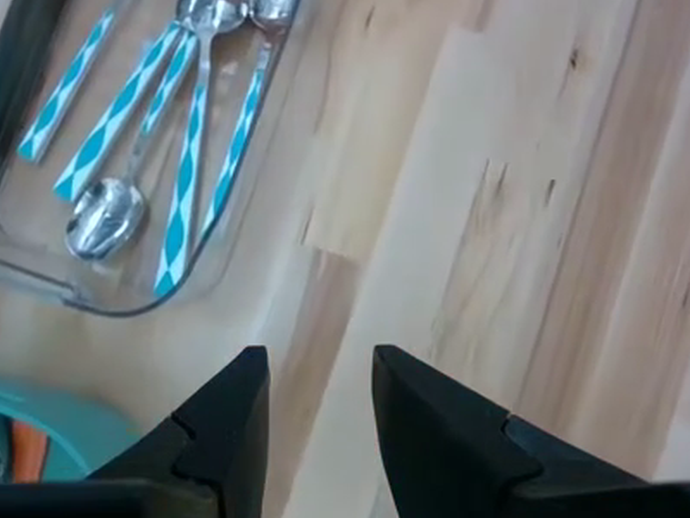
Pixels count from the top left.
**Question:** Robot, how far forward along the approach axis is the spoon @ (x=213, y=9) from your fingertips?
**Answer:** Roughly 252 millimeters ahead of the tips.

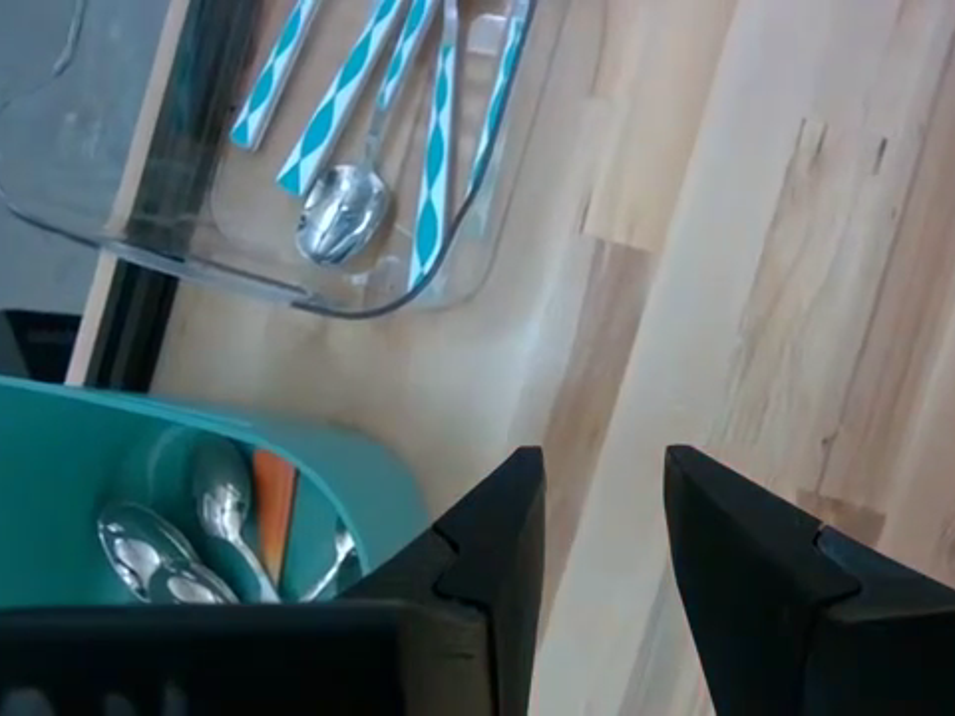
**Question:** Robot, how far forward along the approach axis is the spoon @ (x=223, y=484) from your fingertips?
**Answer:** Roughly 172 millimeters ahead of the tips.

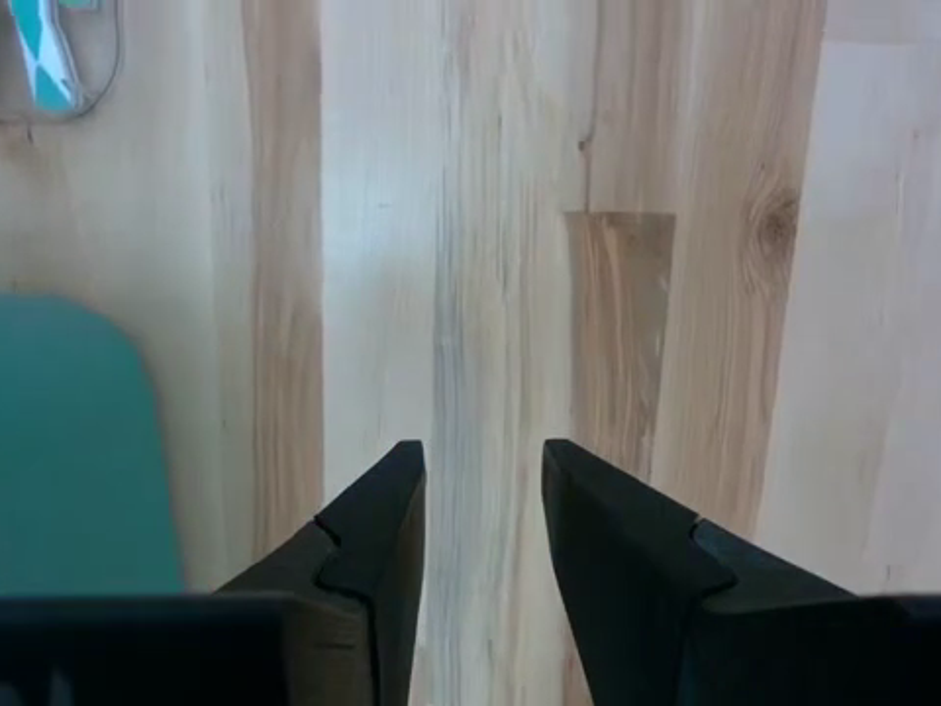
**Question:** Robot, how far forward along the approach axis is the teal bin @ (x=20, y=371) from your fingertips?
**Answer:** Roughly 64 millimeters ahead of the tips.

